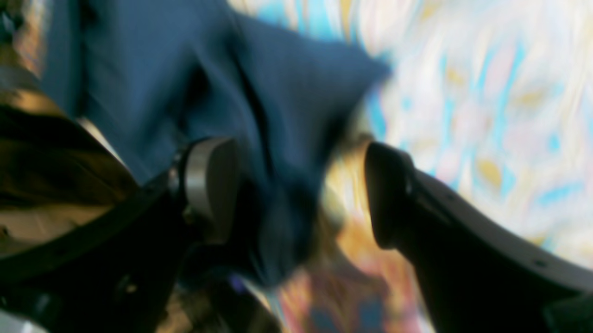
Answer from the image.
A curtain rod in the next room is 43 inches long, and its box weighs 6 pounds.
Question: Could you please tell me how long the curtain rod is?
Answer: The curtain rod is 43 inches long.

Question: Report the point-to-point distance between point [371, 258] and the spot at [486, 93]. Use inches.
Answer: about 4in

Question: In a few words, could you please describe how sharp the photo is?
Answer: Very blurry and out of focus.

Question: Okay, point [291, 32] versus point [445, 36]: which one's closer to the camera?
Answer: point [445, 36]

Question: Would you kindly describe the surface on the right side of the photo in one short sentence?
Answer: It is a pale surface with a multicoloured pattern.

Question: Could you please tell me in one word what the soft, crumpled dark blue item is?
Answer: Cloth

